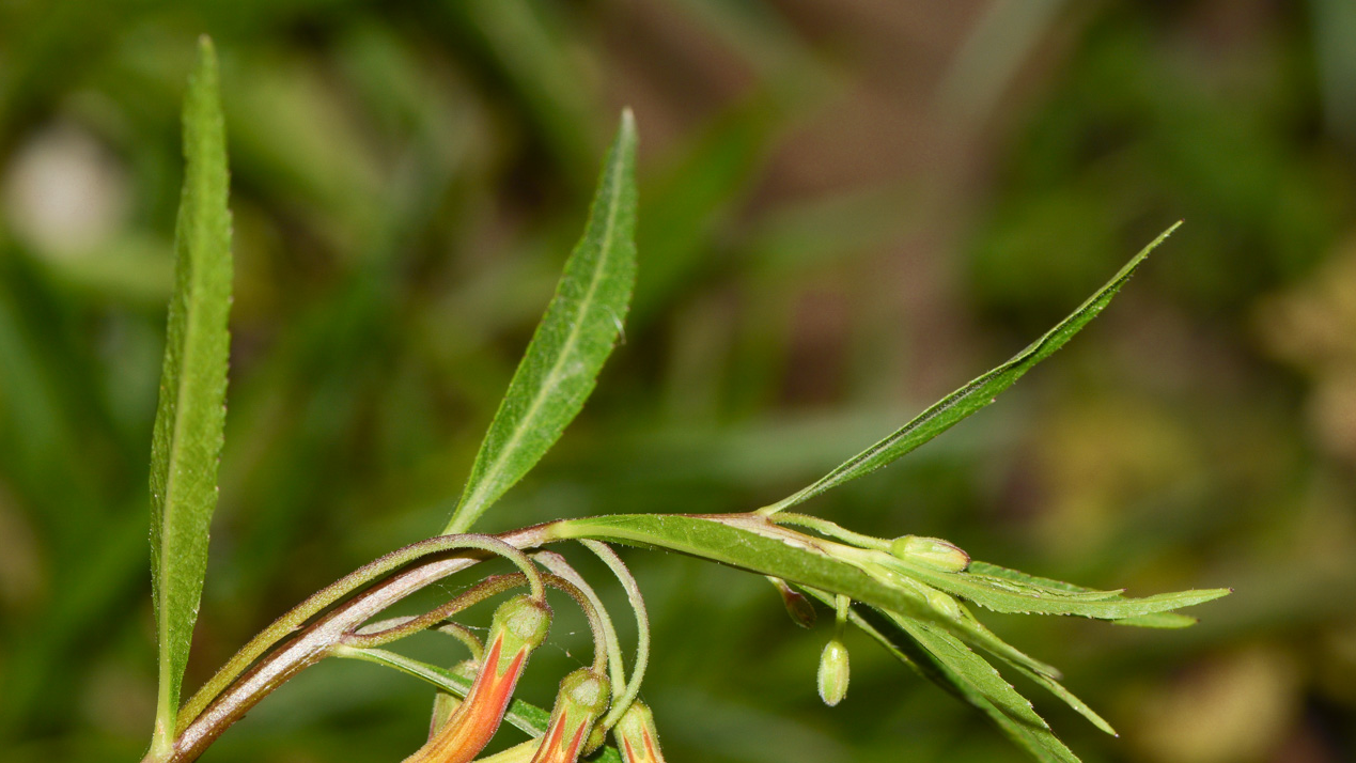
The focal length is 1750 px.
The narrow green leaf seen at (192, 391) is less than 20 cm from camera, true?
yes
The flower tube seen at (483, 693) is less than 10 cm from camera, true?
no
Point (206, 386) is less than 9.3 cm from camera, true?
no
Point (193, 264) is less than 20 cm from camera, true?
yes
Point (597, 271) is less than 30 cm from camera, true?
yes
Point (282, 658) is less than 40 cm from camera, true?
yes
